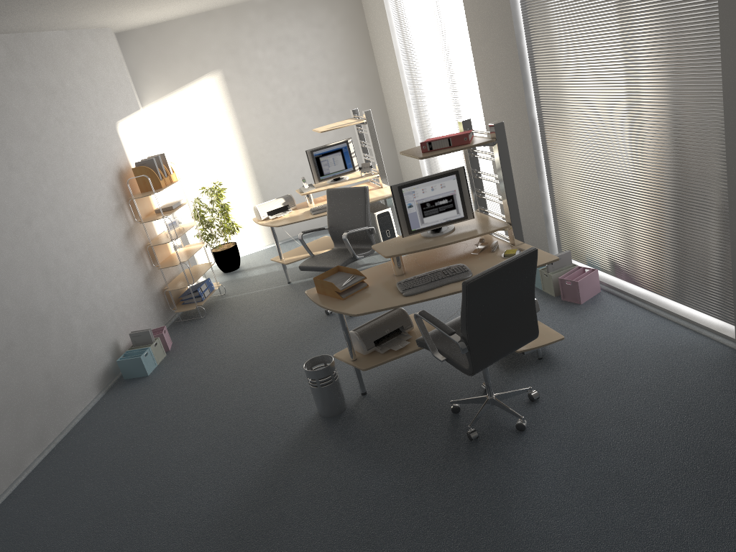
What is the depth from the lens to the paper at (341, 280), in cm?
433.4
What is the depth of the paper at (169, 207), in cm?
668.0
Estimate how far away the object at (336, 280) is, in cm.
432.9
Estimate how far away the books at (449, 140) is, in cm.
425.9
